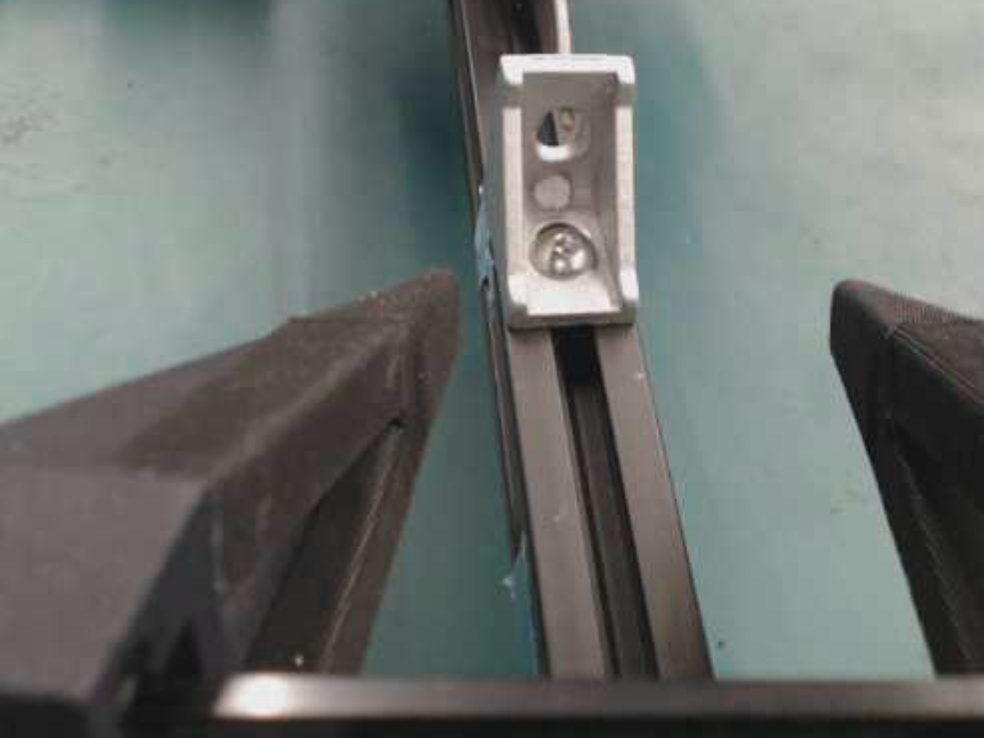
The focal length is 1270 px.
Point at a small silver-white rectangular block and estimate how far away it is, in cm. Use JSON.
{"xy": [561, 150], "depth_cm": 18.8}
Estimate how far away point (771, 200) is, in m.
0.26
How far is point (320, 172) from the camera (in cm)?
24.5
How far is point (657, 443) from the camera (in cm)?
17.1
